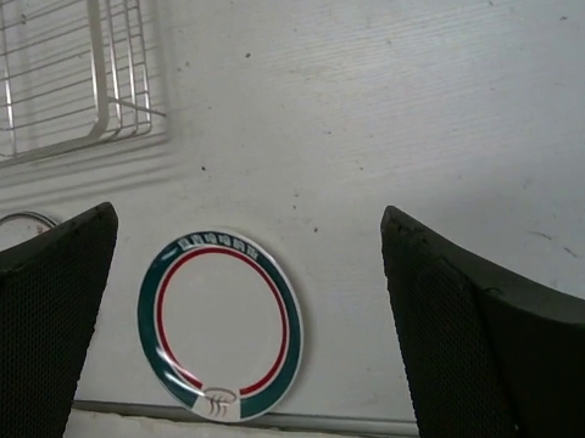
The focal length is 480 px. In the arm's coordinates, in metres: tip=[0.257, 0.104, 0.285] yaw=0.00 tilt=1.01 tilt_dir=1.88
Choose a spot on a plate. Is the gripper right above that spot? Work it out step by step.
Plate: pixel (219, 320)
Where the gripper would land: (400, 200)
Error right in the picture ≈ -0.171 m
Error up in the picture ≈ -0.120 m
Picture right, in the arm's axes = (cos(yaw), sin(yaw)) = (cos(0.00), sin(0.00)) = (1.000, 0.000)
Picture up, in the arm's axes = (-sin(yaw), cos(yaw)) = (0.000, 1.000)
Move = error right · picture right + error up · picture up = -0.171 · (1.000, 0.000) + (-0.120) · (0.000, 1.000) = (-0.171, -0.120) m
New position = tip + move = (0.257, 0.104) + (-0.171, -0.120) = (0.086, -0.016) m
Distance to move = √((-0.171)² + (-0.120)²) = 0.209 m
Lined up (within 0.02 m)? 0.209 ≥ 0.02, so no
